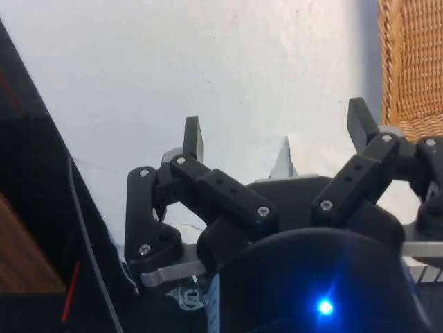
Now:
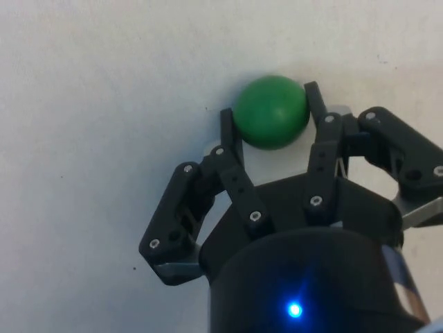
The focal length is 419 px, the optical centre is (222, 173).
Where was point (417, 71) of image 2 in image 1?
out of view
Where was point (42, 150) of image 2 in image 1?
out of view
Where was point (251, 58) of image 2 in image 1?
out of view
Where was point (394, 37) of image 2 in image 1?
out of view
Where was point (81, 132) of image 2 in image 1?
out of view
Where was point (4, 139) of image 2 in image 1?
out of view
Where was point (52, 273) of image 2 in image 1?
out of view
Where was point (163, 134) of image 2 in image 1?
out of view
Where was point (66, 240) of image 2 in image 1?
out of view
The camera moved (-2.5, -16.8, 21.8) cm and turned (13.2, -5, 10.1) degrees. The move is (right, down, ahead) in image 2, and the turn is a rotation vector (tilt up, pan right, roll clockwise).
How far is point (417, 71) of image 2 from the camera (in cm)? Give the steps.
Same point in image 1: out of view, so can't triangulate
Depth by eye: about 26.1 cm
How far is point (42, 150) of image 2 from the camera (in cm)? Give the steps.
Same point in image 1: out of view, so can't triangulate
Depth by eye: about 28.3 cm
